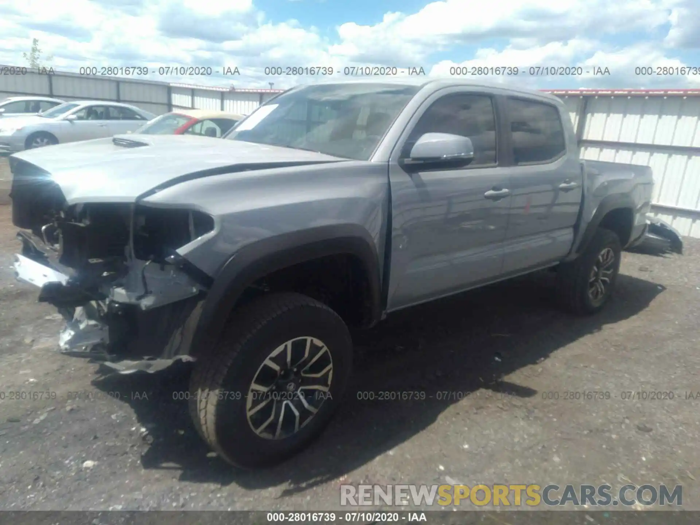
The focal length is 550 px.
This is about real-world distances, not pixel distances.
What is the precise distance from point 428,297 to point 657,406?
1.78 m

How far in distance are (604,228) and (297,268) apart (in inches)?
140

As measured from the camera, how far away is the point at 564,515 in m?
2.66

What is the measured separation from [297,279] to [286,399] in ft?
2.15

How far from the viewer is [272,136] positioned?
3.79m

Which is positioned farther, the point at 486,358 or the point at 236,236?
the point at 486,358

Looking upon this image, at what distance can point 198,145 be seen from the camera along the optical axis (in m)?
3.26

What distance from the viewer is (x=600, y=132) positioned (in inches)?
397

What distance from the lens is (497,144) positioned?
3.83 metres

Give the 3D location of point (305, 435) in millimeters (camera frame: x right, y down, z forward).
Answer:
(-234, 910, 2871)

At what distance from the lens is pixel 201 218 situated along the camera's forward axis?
7.84ft

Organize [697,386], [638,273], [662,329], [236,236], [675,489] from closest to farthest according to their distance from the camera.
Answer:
[236,236] < [675,489] < [697,386] < [662,329] < [638,273]

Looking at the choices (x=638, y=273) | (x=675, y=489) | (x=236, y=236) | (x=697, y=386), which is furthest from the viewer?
(x=638, y=273)

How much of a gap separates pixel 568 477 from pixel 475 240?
1.52 m

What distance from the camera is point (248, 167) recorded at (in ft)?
8.78

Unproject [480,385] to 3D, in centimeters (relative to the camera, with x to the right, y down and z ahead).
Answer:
(91, 86, 380)

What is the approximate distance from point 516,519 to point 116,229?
2.30 meters

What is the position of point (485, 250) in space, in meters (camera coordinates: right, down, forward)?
(0.93, -0.08, 3.75)

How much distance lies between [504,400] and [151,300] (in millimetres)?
2397

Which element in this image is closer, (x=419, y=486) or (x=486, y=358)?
(x=419, y=486)

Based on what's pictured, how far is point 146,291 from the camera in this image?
233 cm

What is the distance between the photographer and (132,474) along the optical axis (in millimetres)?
2721
